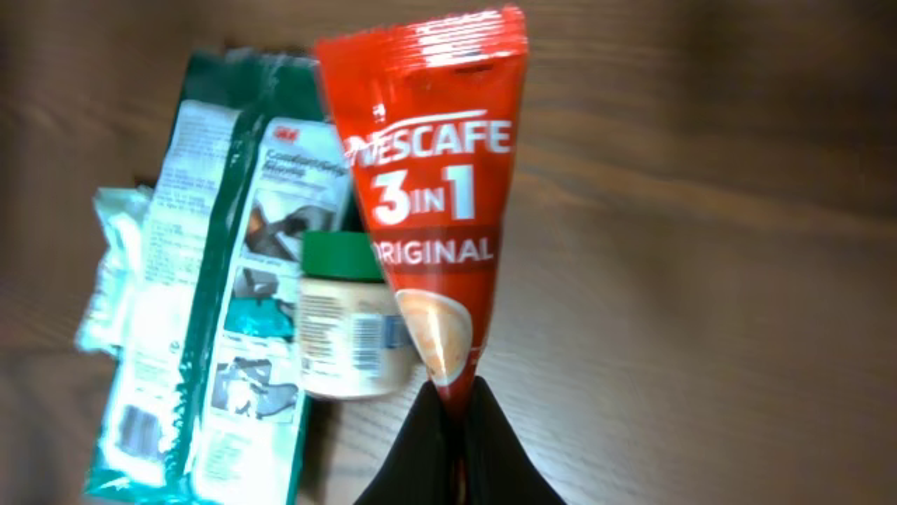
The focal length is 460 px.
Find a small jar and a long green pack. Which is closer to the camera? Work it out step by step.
Small jar: at (344, 330), depth: about 22.0 cm
Long green pack: at (224, 323), depth: about 26.5 cm
Comparison: 22.0 < 26.5
Closer: small jar
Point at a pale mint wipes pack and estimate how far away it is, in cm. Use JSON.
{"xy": [112, 267], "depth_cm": 31.7}
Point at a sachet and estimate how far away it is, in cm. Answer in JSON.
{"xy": [428, 211], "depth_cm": 7.8}
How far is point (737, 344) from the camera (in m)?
0.226
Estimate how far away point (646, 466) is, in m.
0.238
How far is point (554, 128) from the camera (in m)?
0.255
